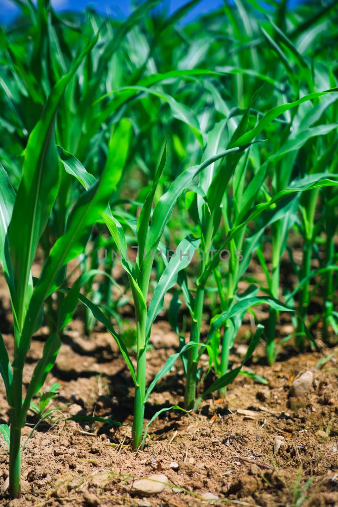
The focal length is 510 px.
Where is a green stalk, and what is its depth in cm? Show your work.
Pixel: (140, 356)
Edges: (137, 447), (145, 262)
Size in pixels = √((145 - 137)² + (447 - 262)²) = 185 px
True size ≈ 28.6 cm
Distance = focal length · true size / size in pixels = 510 · 28.6 / 185 = 78.8 cm
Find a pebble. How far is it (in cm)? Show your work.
Pixel: (150, 485)
Edges: (131, 491), (167, 479)
Size in pixels = √((167 - 131)² + (491 - 479)²) = 38 px
True size ≈ 5.4 cm
Distance = focal length · true size / size in pixels = 510 · 5.4 / 38 = 72.5 cm
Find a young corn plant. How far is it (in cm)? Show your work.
Pixel: (143, 275)
Edges: (133, 447), (163, 150)
Size in pixels = √((163 - 133)² + (447 - 150)²) = 299 px
True size ≈ 45.0 cm
Distance = focal length · true size / size in pixels = 510 · 45.0 / 299 = 76.8 cm
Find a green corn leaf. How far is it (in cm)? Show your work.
Pixel: (35, 194)
Edges: (19, 327), (96, 37)
Size in pixels = √((96 - 19)² + (327 - 37)²) = 300 px
True size ≈ 37.8 cm
Distance = focal length · true size / size in pixels = 510 · 37.8 / 300 = 64.3 cm
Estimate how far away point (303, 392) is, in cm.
93.0
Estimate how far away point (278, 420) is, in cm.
87.7
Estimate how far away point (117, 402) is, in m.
0.982
